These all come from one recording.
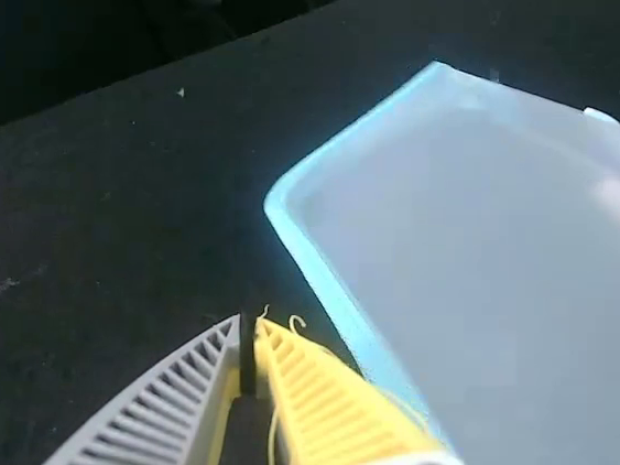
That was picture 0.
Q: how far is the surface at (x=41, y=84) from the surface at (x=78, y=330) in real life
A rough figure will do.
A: Around 0.50 meters
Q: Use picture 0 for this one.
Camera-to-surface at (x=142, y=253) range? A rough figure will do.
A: Around 0.32 meters
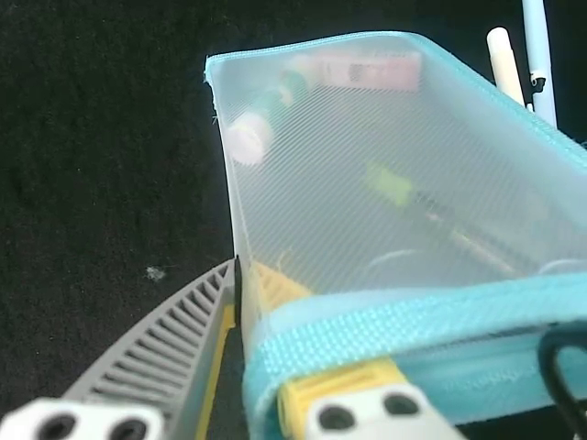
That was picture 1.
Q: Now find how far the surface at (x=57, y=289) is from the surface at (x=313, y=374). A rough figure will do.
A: Around 0.31 meters
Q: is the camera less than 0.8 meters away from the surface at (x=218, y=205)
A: Yes
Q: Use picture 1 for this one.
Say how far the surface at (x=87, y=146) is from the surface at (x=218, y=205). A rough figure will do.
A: Around 0.12 meters
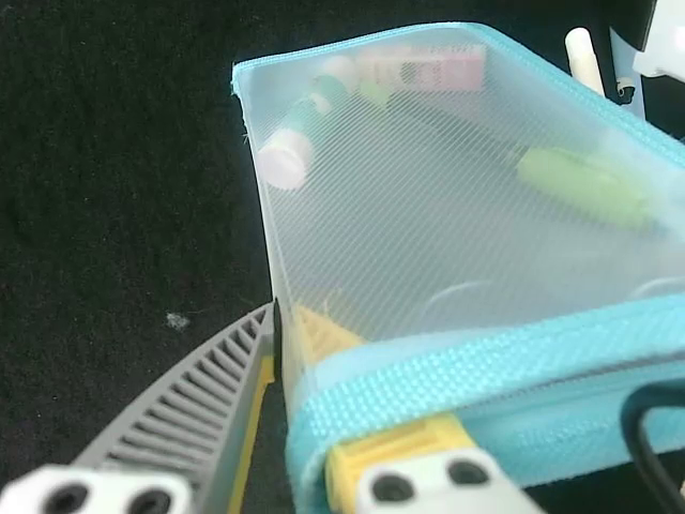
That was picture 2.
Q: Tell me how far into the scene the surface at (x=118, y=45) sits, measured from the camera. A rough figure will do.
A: Around 0.33 meters
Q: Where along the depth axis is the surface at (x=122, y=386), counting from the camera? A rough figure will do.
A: Around 0.31 meters
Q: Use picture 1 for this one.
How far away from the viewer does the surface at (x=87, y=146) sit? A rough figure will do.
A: Around 0.33 meters
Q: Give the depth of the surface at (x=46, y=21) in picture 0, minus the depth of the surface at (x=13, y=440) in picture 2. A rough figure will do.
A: 0.30 meters
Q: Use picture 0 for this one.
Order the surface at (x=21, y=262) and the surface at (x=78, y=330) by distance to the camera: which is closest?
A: The surface at (x=78, y=330)
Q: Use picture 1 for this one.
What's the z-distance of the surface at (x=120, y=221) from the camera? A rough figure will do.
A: Around 0.32 meters
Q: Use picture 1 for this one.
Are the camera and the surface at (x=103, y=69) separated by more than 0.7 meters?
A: No
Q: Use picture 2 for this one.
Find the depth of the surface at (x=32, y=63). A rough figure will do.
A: Around 0.34 meters
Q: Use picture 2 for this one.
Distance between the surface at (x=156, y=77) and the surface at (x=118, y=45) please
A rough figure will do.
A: Around 0.04 meters
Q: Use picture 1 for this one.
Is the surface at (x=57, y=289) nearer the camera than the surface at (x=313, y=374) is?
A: No
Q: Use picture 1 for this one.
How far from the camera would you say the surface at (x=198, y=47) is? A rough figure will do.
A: Around 0.33 meters
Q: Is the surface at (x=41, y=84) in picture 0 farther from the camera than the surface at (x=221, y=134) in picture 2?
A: Yes
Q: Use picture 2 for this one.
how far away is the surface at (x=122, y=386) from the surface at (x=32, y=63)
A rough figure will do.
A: Around 0.23 meters
